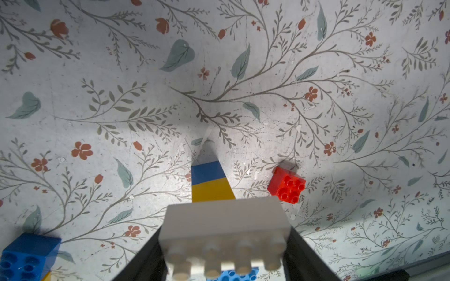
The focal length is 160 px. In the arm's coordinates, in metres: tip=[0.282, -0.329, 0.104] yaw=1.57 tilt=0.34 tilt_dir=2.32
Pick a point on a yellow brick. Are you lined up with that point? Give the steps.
Yellow brick: at (211, 190)
Going straight down, the gripper lands at: (224, 229)
Offset right in the picture ~ -0.001 m
Offset up in the picture ~ 0.003 m
Picture right, in the arm's axes = (cos(yaw), sin(yaw)) = (cos(1.57), sin(1.57)) = (0.001, 1.000)
Picture up, in the arm's axes = (-sin(yaw), cos(yaw)) = (-1.000, 0.001)
Move = offset right * picture right + offset up * picture up = -0.001 * (0.001, 1.000) + 0.003 * (-1.000, 0.001) = (-0.003, -0.001) m
New position = tip + move = (0.282, -0.329) + (-0.003, -0.001) = (0.279, -0.330) m
Distance to move = sqrt((-0.003)**2 + (-0.001)**2) = 0.003 m
Lined up (within 0.02 m)? 0.003 < 0.02, so yes
